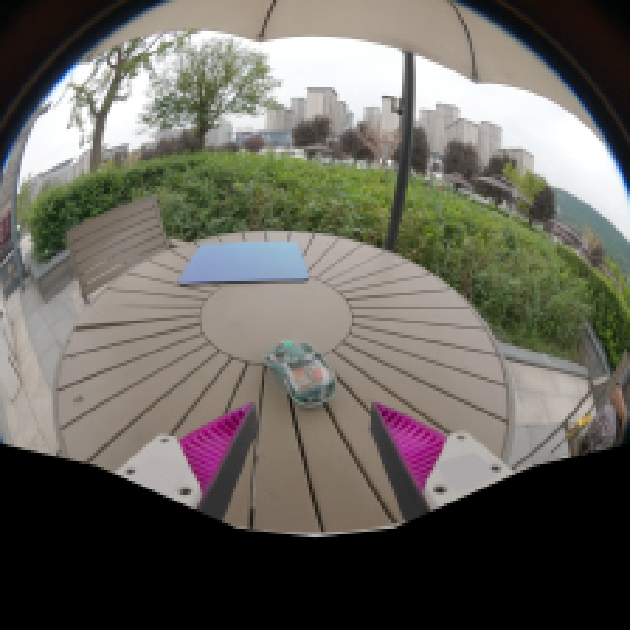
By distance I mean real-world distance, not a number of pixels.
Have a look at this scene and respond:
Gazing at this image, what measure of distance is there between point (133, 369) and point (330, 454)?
0.26m

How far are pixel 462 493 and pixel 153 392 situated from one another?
0.30 metres

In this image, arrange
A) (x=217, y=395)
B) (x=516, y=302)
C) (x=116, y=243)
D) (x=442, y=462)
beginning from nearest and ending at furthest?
(x=442, y=462), (x=217, y=395), (x=116, y=243), (x=516, y=302)

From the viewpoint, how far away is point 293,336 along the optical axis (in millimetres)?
341

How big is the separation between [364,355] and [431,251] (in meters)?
1.65

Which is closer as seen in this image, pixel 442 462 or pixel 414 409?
pixel 442 462

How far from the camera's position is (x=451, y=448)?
0.09m

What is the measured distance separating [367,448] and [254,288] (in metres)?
0.33

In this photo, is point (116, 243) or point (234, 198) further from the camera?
point (234, 198)

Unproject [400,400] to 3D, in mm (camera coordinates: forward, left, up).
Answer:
(262, -99, -100)

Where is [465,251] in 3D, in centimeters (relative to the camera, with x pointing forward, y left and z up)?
(167.1, -120.8, 50.3)

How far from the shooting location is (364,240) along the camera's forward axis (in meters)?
1.61

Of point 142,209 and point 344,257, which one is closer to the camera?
point 344,257

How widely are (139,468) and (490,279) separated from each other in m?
2.21

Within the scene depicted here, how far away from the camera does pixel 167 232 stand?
6.715ft

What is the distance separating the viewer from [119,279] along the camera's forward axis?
1.370 feet

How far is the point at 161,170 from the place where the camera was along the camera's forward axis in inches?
97.63

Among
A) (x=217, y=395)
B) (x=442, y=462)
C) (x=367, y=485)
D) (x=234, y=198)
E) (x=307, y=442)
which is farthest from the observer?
(x=234, y=198)

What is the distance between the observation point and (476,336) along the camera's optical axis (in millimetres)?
372

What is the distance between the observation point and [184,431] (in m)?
0.20

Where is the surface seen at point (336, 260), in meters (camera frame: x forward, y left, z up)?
(0.566, -0.048, 0.126)

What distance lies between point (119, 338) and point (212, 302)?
17.3 cm

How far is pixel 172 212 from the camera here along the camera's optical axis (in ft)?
6.47
